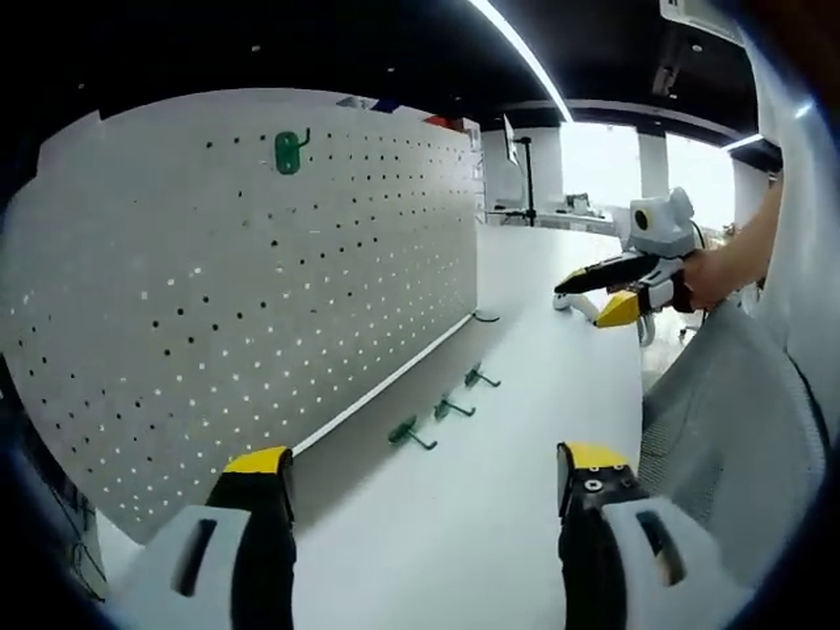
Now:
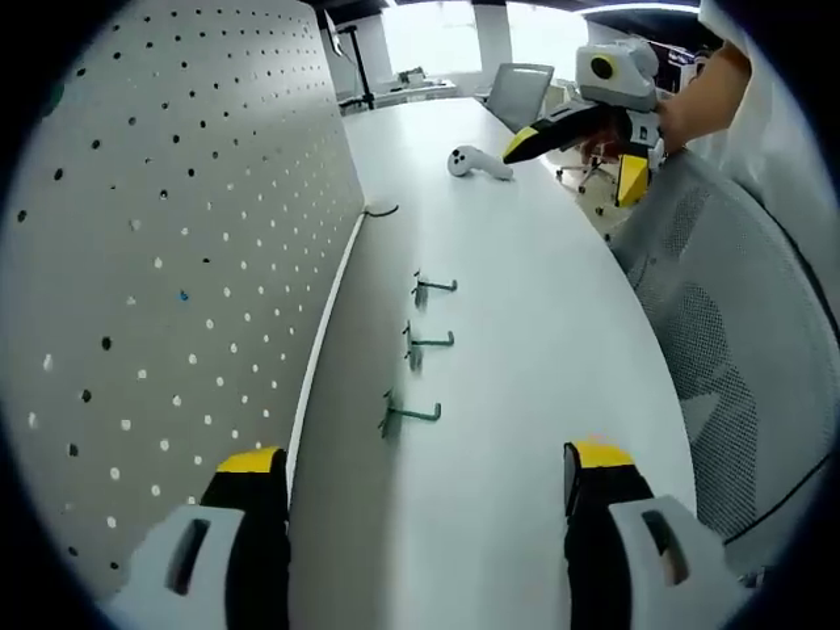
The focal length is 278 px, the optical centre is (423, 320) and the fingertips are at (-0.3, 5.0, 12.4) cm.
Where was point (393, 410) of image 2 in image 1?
[407, 431]
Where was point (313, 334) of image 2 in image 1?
[378, 380]
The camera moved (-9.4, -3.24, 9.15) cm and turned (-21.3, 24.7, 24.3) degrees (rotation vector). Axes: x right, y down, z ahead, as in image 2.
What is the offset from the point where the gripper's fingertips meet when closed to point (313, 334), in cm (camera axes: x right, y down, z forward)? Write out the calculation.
In image 1: (378, 380)
Lens distortion: too large to triangulate
Depth: about 26.0 cm
Right of the camera: about -11.0 cm
Down from the camera: about 1.3 cm
From the fingertips = (right, down, depth) - fingertips = (-11.0, 1.3, 26.0) - (-0.3, 5.0, 12.4) = (-10.7, -3.7, 13.6) cm
Between the fingers? no
